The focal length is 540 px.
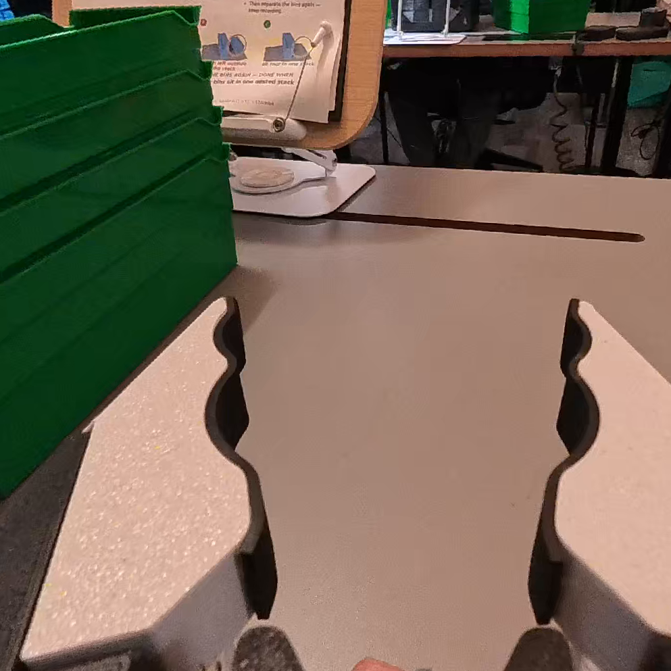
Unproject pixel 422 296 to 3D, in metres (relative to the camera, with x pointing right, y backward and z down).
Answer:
(0.073, -0.422, -0.030)

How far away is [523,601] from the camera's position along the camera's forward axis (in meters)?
0.21

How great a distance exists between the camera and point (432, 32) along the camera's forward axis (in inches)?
68.62

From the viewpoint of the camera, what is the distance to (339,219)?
0.57m

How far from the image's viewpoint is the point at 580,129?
3074 millimetres

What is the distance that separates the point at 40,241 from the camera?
0.964 ft

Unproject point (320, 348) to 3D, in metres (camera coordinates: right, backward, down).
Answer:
(-0.005, -0.380, 0.009)

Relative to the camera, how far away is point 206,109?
42.0cm

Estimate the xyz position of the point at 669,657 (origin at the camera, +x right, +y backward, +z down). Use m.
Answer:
(0.037, -0.055, 0.035)

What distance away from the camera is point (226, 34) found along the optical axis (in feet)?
1.67

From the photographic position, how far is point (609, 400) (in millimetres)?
89

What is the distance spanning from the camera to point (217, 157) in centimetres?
43.8
